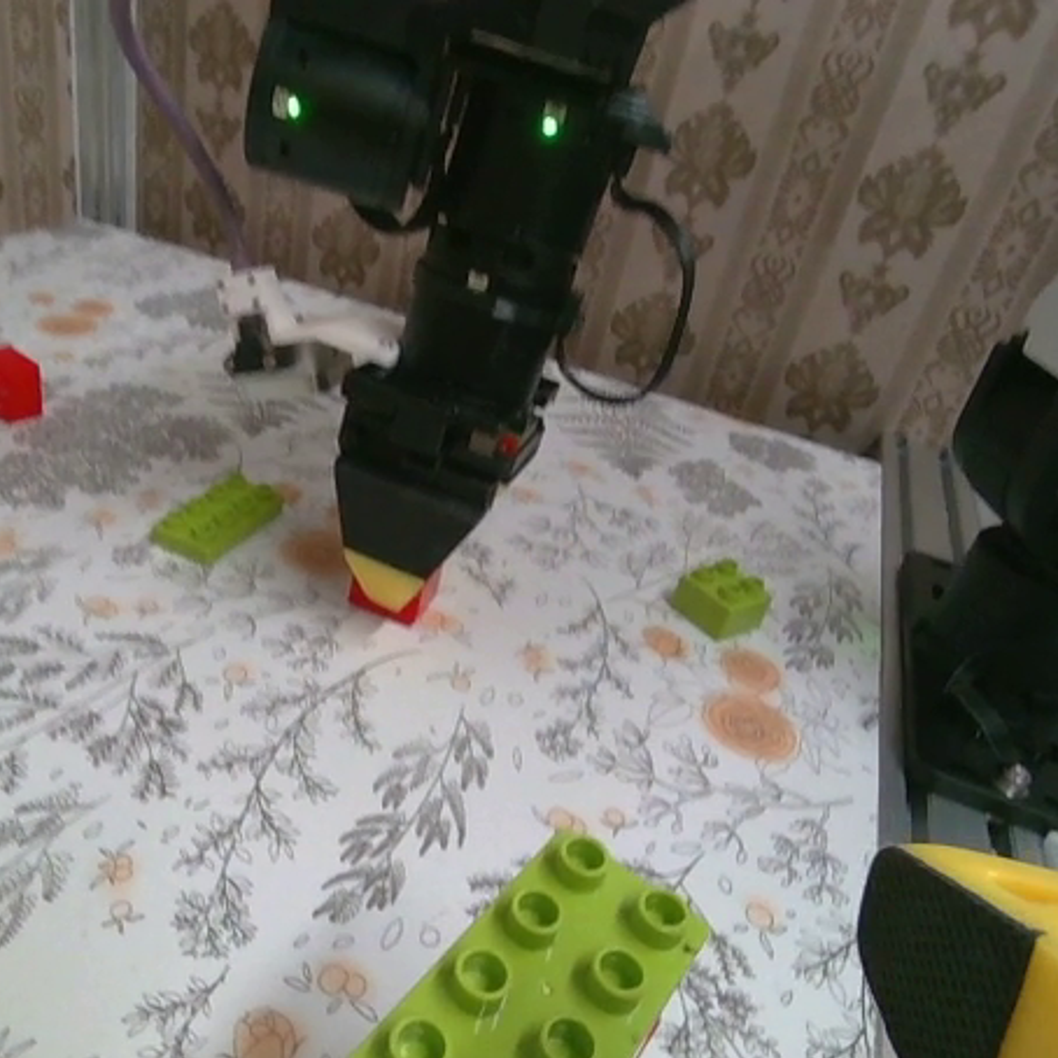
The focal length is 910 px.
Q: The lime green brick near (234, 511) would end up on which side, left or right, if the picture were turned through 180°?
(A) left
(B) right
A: (B) right
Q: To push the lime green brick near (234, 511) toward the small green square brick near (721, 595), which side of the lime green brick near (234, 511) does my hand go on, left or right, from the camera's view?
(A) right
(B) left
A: (B) left
